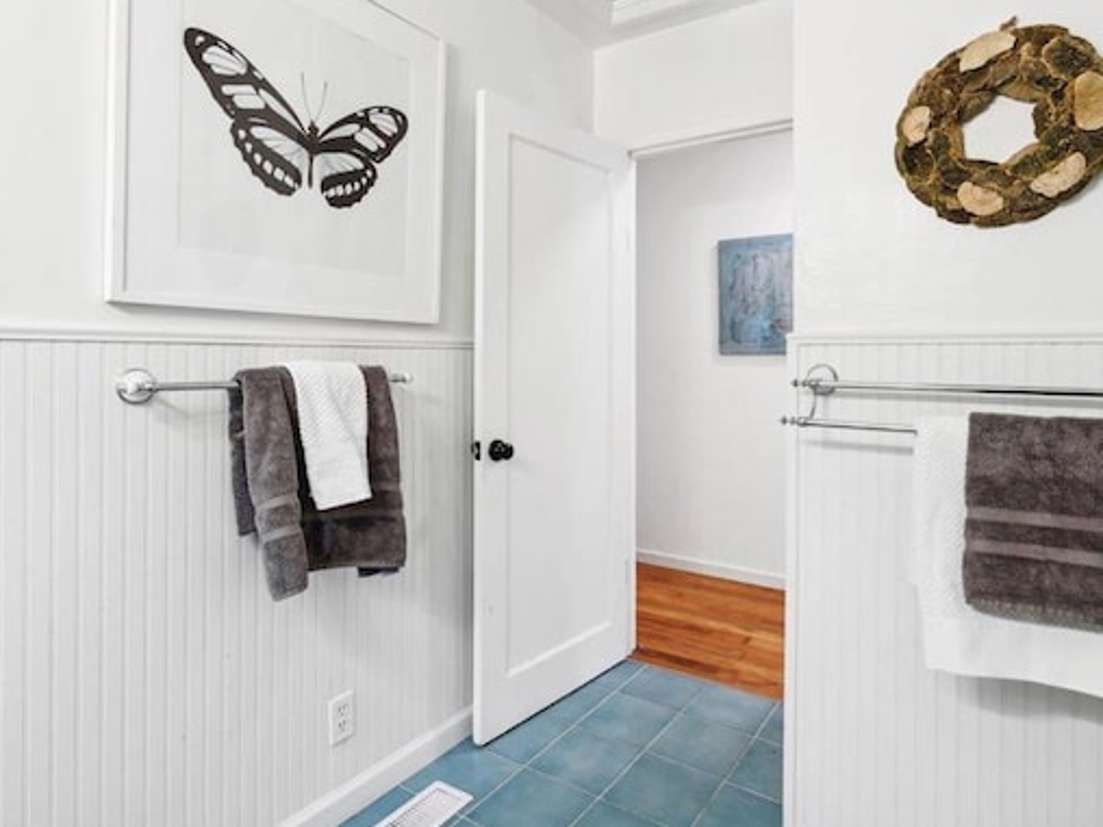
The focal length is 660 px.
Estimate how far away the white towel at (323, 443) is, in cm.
150.4
